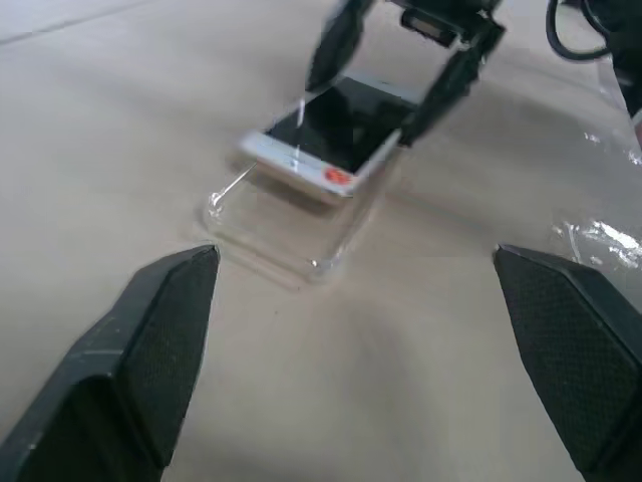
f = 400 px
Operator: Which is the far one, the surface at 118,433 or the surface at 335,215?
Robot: the surface at 335,215
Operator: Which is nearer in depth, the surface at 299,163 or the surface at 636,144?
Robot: the surface at 299,163
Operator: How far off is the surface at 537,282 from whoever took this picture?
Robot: about 7.9 cm
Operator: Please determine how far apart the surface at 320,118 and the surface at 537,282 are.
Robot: about 15.1 cm
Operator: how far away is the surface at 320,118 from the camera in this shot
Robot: about 20.4 cm
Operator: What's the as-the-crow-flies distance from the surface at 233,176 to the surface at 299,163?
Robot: about 3.1 cm
